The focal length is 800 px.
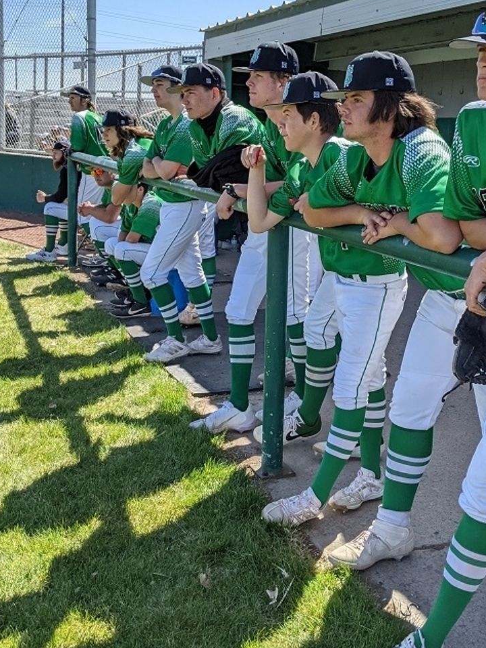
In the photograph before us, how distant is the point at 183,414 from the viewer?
14.0 ft

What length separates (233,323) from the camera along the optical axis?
13.7 ft

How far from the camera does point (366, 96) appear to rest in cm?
255

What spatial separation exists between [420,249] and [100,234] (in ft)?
17.5

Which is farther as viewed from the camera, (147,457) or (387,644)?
(147,457)

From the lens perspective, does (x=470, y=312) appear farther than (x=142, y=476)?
No

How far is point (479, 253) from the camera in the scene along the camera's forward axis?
2069mm

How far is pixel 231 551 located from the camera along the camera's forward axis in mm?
2922

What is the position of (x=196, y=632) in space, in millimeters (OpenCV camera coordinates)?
(-138, 932, 2502)

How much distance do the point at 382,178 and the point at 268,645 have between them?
4.95ft

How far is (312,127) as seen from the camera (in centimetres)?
326

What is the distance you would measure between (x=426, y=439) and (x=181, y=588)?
95 cm

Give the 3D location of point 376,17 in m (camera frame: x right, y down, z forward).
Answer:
(1.07, -2.46, 6.20)

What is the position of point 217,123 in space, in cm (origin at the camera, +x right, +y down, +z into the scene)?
(-15, -114, 444)

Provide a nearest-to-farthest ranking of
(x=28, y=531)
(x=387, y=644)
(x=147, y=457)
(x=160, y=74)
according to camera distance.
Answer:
(x=387, y=644)
(x=28, y=531)
(x=147, y=457)
(x=160, y=74)

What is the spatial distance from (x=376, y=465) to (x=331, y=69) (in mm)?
7275

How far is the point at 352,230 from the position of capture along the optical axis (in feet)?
8.60

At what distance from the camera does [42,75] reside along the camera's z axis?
11981 mm

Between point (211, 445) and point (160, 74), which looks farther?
point (160, 74)

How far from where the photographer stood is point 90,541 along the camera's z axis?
3057 millimetres

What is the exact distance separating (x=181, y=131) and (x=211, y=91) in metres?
0.39

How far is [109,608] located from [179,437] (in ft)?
4.49

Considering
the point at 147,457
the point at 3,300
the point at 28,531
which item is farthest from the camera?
the point at 3,300
